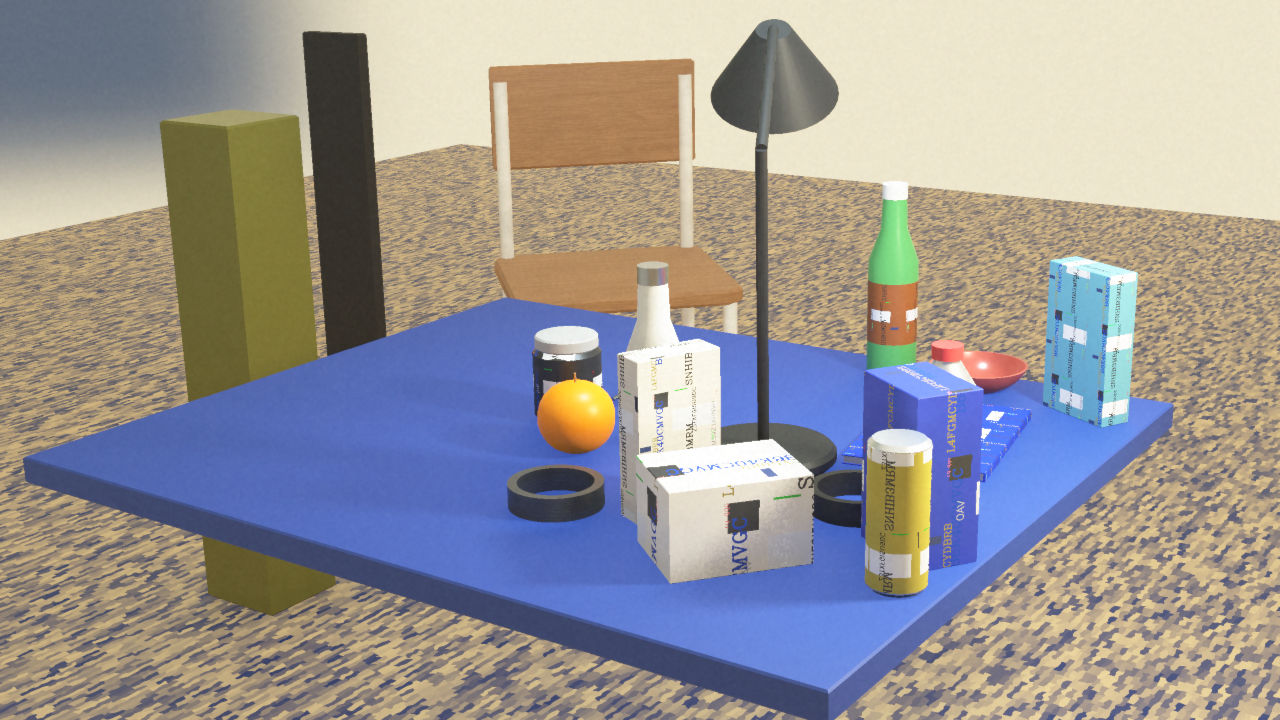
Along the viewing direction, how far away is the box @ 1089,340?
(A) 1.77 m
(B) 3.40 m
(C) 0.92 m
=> (A)
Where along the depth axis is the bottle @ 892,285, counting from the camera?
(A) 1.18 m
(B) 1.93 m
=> (B)
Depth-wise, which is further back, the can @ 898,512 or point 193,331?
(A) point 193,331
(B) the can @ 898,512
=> (A)
